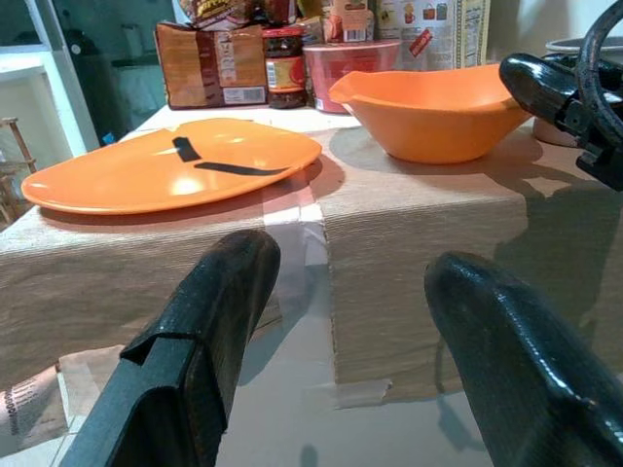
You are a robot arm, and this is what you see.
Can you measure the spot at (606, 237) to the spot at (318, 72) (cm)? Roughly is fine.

The direct distance between the spot at (606, 237) and the spot at (318, 72) works out to 37 centimeters.

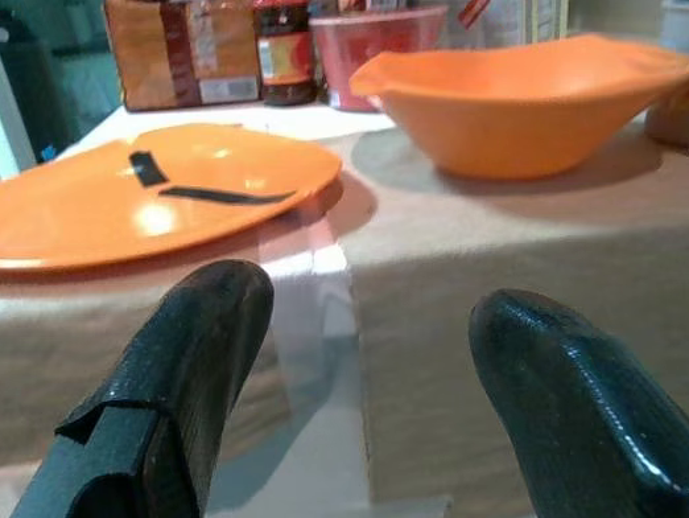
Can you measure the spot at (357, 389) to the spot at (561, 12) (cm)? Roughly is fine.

The direct distance between the spot at (357, 389) and the spot at (561, 12) works out to 48 centimeters.

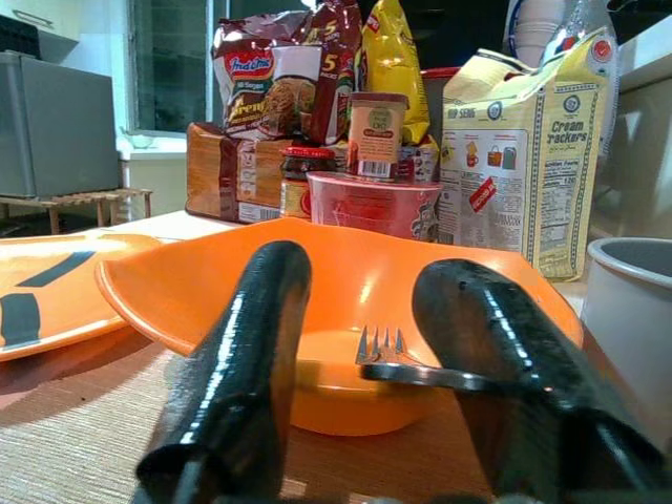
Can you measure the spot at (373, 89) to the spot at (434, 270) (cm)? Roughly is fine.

The direct distance between the spot at (373, 89) and the spot at (434, 270) works out to 45 centimeters.

